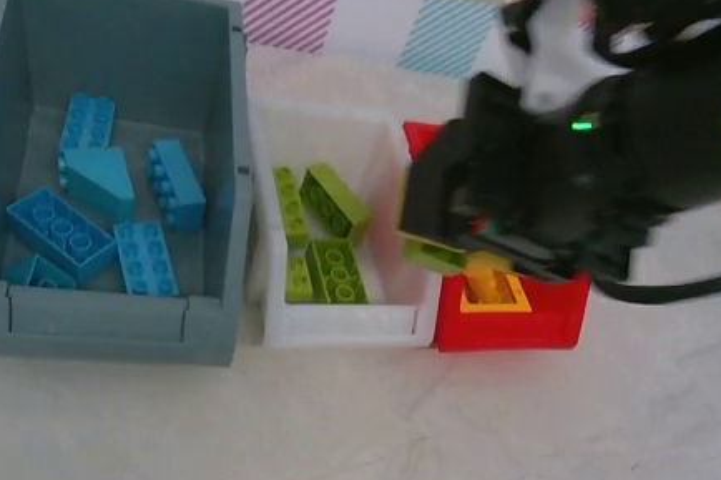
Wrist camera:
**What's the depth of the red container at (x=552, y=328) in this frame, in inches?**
19.3

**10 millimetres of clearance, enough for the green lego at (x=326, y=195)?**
no

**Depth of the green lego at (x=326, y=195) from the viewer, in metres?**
0.508

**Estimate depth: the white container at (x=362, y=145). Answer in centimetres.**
51.0

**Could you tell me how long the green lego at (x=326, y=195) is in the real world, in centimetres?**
6.9

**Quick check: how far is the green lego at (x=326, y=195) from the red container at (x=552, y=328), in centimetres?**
20.0

